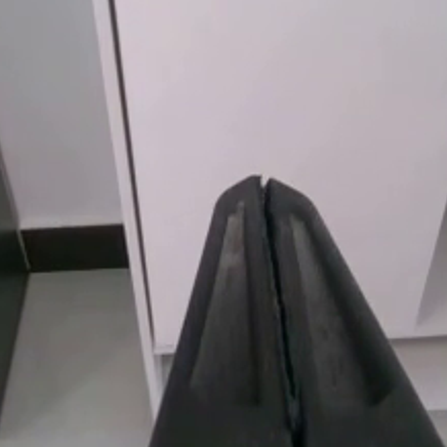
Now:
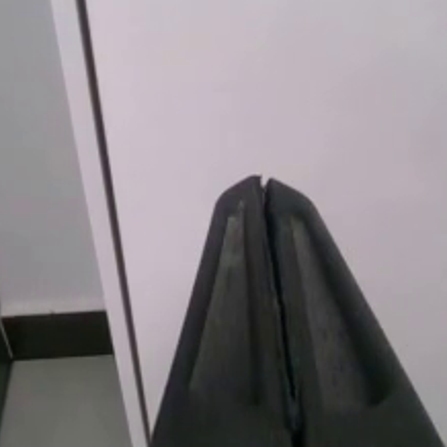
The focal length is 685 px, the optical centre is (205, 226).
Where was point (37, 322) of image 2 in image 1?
[53, 235]
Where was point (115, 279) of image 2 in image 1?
[123, 125]
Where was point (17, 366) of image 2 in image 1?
[33, 277]
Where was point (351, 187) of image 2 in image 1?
[295, 49]
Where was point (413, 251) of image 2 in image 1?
[346, 106]
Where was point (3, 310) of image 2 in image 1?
[22, 223]
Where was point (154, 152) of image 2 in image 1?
[151, 16]
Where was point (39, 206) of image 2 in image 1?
[56, 125]
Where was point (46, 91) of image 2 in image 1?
[63, 20]
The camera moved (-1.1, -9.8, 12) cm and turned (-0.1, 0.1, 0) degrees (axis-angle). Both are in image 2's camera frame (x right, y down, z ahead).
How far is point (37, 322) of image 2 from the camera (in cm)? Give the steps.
In image 1: (53, 235)
Lens distortion: small
Without the rotation = (53, 235) rotated by (0.1, -0.1, 0) degrees = (52, 234)
Parallax in y = 234 - 322 = -88 px
Pixels from centre = 234 - 226 = 8 px
Depth = (focal length * move down - pixels from centre * move ahead) / parallax = (685 * (-9.8) - 8 * 12) / (-88) = (-6713 - 96) / (-88) = -6809 / (-88) = 77.4 cm
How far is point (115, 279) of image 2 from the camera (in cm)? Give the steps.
In image 1: (123, 125)
Lens distortion: small
Without the rotation = (123, 125) rotated by (0.1, -0.1, 0) degrees = (122, 124)
Parallax in y = 124 - 279 = -155 px
Pixels from centre = 124 - 226 = -102 px
Depth = (focal length * move down - pixels from centre * move ahead) / parallax = (685 * (-9.8) - (-102) * 12) / (-155) = (-6713 - (-1224)) / (-155) = -5489 / (-155) = 35.4 cm
